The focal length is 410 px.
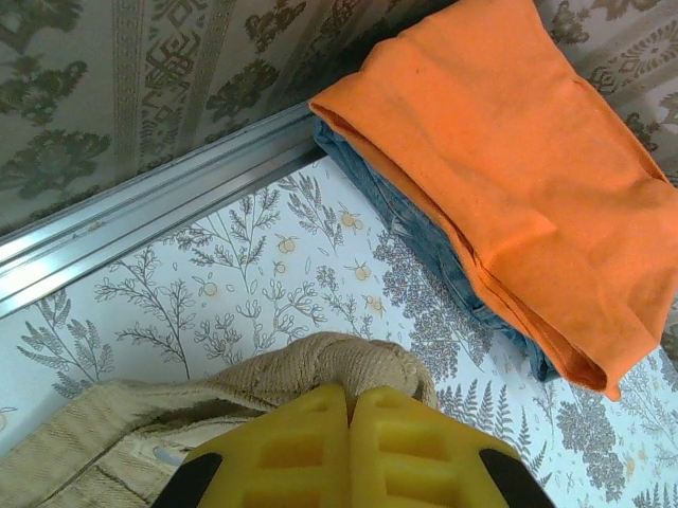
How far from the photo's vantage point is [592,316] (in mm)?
318

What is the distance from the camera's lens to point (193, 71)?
0.25 meters

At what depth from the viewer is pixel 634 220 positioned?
0.38 metres

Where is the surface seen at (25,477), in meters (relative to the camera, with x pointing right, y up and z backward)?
(-0.159, -0.112, -0.206)

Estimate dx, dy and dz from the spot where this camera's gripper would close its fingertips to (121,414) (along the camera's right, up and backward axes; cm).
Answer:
(-11.5, -4.7, -11.5)

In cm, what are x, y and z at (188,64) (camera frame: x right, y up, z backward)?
(-9.0, 11.1, -23.9)

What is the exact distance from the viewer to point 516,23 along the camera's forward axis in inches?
15.85

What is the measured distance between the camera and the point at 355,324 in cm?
33.3

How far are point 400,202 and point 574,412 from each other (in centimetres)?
29.7

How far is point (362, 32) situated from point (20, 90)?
0.27 m

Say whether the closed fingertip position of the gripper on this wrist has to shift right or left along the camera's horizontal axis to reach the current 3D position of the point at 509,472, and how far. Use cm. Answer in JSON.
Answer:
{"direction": "right", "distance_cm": 2.2}

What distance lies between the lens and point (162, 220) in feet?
0.94

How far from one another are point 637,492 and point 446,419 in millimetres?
529

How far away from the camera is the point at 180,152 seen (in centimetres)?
34.5

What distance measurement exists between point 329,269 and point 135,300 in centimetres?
14.3

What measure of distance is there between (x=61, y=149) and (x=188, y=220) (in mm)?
86

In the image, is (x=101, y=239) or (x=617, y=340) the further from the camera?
(x=617, y=340)

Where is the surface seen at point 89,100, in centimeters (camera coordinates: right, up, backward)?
(-13.1, 8.0, -21.2)

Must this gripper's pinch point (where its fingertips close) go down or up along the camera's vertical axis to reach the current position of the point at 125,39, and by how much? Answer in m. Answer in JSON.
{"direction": "up", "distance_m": 0.134}

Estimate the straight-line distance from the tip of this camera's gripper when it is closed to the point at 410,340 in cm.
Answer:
26.9

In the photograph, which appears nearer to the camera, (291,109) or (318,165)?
(318,165)

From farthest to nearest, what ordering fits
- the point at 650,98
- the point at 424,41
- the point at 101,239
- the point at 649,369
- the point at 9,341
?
the point at 649,369 → the point at 650,98 → the point at 424,41 → the point at 101,239 → the point at 9,341

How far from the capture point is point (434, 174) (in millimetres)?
304

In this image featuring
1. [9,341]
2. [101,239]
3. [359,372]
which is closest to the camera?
[359,372]

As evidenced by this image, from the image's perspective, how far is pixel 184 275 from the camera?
280mm

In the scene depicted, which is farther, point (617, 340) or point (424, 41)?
point (424, 41)

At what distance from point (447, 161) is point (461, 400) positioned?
0.682ft
